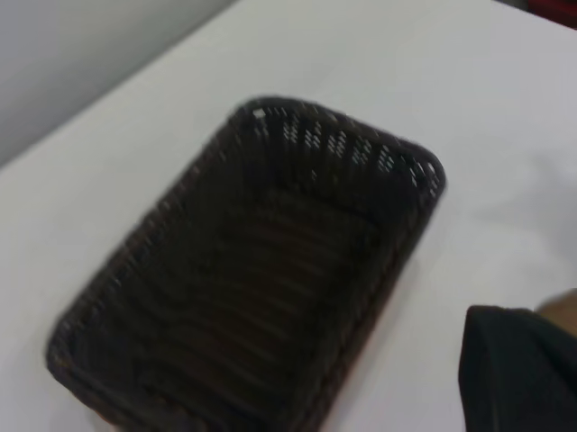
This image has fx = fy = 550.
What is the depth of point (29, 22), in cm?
65.0
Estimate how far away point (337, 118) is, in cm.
47.8
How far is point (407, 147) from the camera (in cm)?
45.9
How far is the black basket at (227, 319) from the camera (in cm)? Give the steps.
Physical span ≈ 20.7 cm
Edge pixels: (143, 219), (365, 338)
Apparent span = √((365 − 143)² + (338 − 219)²) = 252 px
Distance from the camera = focal length × physical span / apparent span = 550 × 20.7 / 252 = 45.2 cm
